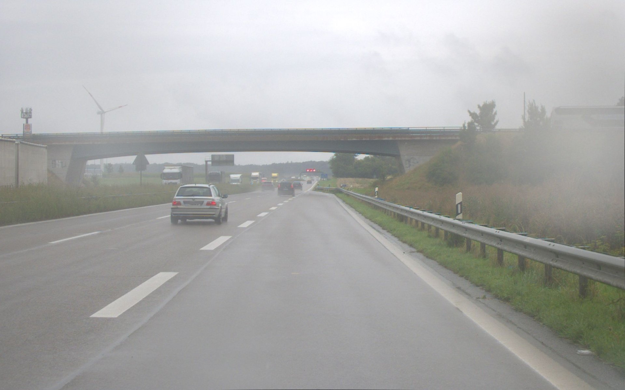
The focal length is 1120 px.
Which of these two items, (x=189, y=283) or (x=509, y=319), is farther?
(x=189, y=283)

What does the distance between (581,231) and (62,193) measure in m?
25.6

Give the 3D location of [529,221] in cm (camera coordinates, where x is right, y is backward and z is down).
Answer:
(675, -3444, 92)

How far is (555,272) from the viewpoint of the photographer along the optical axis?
1566 centimetres

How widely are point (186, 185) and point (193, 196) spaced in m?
0.46

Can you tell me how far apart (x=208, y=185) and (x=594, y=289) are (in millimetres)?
24642

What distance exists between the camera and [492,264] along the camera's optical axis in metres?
20.0

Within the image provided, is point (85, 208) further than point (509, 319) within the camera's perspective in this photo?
Yes

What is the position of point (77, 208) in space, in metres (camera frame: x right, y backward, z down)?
(-9.79, -47.00, 0.72)

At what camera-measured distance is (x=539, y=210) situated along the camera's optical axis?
33237mm

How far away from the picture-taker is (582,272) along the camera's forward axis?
12.6 meters

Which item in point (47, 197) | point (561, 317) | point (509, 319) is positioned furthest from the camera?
point (47, 197)

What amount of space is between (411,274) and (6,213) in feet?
58.6

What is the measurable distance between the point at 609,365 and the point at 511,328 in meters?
2.42

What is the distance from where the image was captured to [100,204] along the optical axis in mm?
51579

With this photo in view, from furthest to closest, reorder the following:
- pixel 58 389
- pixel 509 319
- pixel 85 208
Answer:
pixel 85 208
pixel 509 319
pixel 58 389

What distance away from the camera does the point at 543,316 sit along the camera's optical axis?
41.4 feet

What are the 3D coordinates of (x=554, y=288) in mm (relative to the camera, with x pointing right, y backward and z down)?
(3390, -15522, 1345)

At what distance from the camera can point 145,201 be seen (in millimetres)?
64601

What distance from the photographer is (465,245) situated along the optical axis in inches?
1000

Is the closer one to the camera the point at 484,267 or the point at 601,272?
the point at 601,272

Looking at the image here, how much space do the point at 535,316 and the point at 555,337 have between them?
1495mm

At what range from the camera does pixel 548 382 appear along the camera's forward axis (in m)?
8.53
